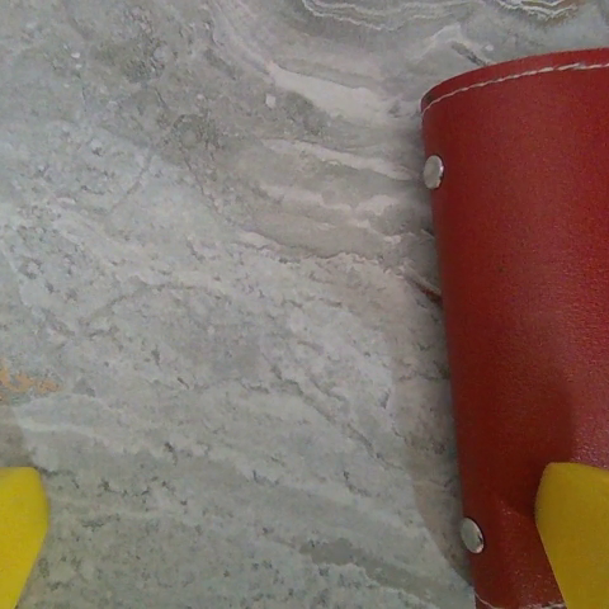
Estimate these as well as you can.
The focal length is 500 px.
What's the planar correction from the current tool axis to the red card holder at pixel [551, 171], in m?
0.048 m to the right, 0.055 m up
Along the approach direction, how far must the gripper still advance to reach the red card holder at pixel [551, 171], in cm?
2.4 cm
